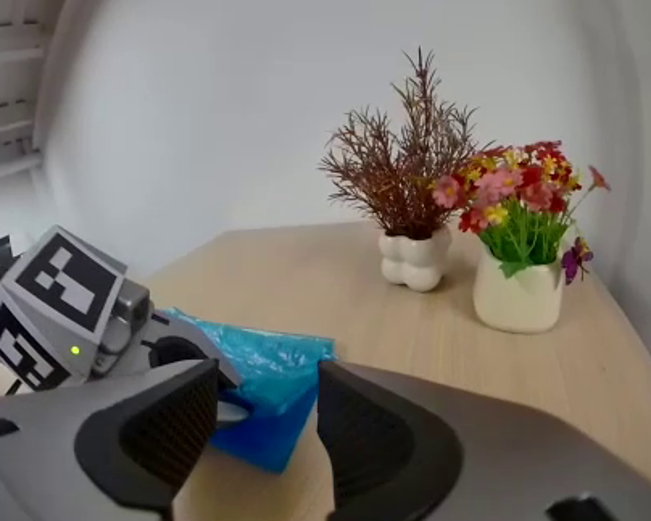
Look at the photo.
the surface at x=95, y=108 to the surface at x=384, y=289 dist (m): 2.040
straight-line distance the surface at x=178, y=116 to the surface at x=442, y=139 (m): 1.054
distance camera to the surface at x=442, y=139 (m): 0.276
